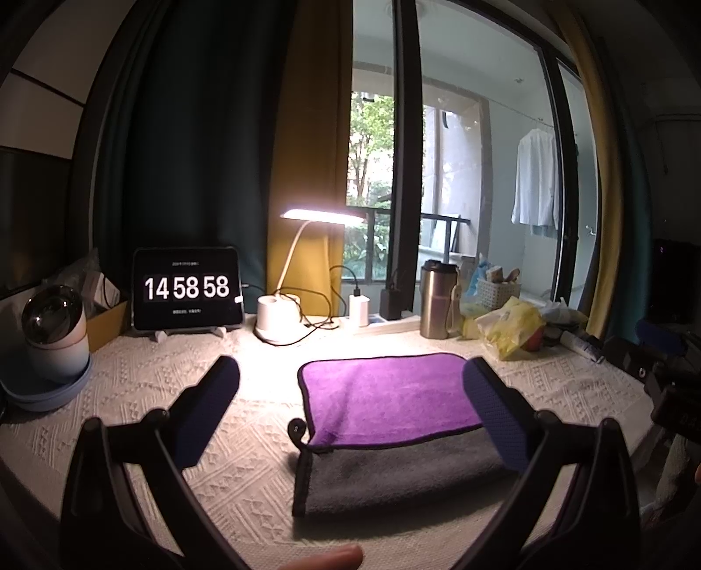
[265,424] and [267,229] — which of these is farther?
[267,229]

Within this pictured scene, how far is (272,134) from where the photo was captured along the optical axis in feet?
1.62

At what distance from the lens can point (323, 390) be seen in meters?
0.34

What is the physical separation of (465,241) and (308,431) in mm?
2526

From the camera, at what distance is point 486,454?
0.20m

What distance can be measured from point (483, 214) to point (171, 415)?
258.5cm

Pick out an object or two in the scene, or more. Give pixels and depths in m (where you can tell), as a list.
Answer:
- pot (52,337)
- white basket (497,291): 0.590 m
- tablet clock (187,287): 0.486 m
- lit desk lamp (280,315): 0.526 m
- towel (386,394): 0.345 m
- steel tumbler (436,300): 0.537 m

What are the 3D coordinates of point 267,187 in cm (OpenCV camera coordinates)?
(-17.4, -20.7, 53.4)

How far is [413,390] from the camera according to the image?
0.35 meters

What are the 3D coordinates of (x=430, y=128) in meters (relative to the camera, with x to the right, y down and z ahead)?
(0.867, -1.638, 2.411)

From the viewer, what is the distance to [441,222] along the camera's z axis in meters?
2.41

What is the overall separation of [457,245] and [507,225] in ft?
1.86

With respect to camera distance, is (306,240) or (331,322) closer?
(306,240)

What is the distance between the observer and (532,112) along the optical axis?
1.83 meters

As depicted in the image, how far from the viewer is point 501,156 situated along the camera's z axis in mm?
2055

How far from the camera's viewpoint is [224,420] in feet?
0.86

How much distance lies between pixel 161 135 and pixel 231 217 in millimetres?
283

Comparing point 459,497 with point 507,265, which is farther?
point 507,265
